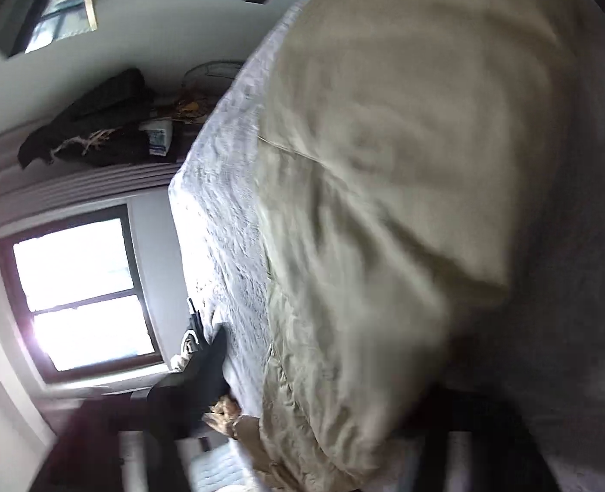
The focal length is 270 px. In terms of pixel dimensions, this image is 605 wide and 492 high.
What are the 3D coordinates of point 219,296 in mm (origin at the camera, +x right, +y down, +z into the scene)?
(-193, 115, 588)

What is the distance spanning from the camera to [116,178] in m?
1.319

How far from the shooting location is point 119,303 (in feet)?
5.614

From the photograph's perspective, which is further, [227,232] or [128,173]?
[128,173]

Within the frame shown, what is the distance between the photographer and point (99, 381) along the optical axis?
154.2cm

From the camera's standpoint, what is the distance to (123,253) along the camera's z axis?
5.489 feet

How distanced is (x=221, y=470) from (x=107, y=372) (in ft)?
4.260

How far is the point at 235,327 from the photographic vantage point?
0.499 m

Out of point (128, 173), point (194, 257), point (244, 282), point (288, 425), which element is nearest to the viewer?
point (288, 425)

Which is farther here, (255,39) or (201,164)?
(255,39)

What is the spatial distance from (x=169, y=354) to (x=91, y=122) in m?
1.729

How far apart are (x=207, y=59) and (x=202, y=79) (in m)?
0.150

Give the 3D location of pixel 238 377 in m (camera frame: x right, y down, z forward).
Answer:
(-0.163, 0.340, 0.615)

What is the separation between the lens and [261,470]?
37.4 centimetres

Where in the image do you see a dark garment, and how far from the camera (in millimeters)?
(94, 126), 975 millimeters

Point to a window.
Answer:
[81, 295]

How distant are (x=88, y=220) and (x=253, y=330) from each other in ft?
6.218

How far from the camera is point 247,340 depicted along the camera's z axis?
41.6 cm

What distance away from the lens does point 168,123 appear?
1.264 m

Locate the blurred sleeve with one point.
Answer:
[388, 208]
